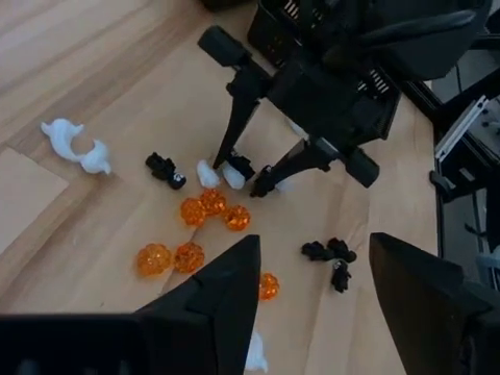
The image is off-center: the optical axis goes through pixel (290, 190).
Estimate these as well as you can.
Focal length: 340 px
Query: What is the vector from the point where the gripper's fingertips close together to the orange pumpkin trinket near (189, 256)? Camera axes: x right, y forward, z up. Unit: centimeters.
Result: (-8.7, 14.7, -3.1)
